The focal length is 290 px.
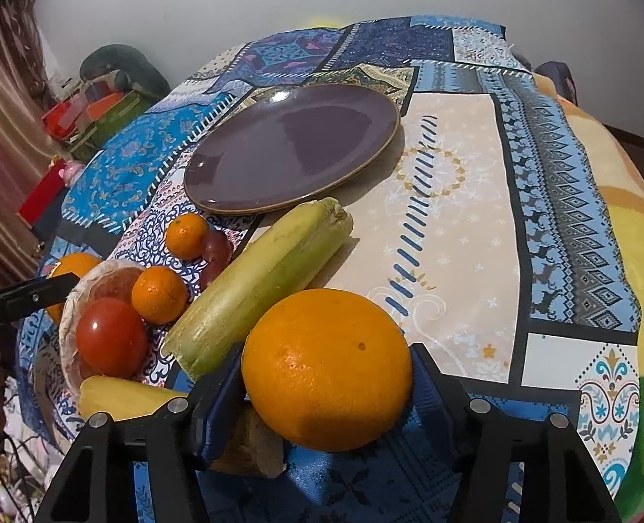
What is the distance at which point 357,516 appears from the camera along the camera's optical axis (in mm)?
81

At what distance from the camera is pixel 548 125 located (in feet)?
0.633

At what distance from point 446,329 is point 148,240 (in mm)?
233

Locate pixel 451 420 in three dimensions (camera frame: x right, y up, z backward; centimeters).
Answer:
(3.5, -4.3, -6.5)

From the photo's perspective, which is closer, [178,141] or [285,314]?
[285,314]

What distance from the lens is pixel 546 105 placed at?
204 mm

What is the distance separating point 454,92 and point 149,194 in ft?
1.190

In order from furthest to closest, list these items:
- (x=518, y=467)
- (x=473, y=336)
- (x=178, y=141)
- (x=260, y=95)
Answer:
(x=260, y=95) > (x=178, y=141) > (x=473, y=336) > (x=518, y=467)

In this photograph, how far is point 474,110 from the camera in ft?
0.733

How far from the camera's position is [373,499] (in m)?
0.085

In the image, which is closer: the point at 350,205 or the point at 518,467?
the point at 518,467

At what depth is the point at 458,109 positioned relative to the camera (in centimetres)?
22.9

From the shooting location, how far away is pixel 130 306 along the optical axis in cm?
14.8

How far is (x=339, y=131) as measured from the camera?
0.233 meters

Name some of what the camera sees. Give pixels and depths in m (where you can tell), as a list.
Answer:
- pale shallow dish [75,305]
- red tomato [111,336]: 0.127 m

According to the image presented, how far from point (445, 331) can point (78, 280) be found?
234mm

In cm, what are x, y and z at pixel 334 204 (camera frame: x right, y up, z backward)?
(0.6, 3.0, -14.8)

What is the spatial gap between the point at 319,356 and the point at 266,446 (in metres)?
0.046
